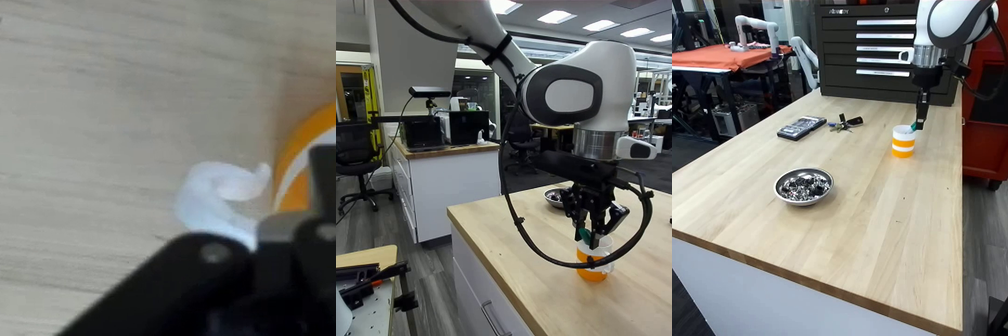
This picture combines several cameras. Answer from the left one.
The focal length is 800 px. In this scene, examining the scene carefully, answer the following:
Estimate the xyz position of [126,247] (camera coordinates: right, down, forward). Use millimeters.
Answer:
(-14, 27, 283)

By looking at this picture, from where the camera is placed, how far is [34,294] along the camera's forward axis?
29.4 cm

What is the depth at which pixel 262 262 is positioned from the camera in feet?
0.418

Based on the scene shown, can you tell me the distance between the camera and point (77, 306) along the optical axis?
0.295 metres

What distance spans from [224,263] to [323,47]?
0.482ft

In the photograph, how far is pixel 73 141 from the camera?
26.8 cm

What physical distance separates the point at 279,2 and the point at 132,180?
78mm

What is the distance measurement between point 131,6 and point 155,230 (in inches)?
3.09

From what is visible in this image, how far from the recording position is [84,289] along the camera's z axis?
0.291m

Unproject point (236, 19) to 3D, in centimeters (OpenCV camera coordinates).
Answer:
(2.2, -4.7, 24.7)

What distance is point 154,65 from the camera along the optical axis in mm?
256

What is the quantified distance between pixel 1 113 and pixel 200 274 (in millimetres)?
165

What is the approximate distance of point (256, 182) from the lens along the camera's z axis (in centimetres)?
23.6

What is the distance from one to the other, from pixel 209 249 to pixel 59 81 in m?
0.151

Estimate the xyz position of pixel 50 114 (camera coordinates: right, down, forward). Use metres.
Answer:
(-0.038, -0.018, 0.266)

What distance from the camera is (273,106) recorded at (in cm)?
25.8

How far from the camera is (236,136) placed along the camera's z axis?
263 mm
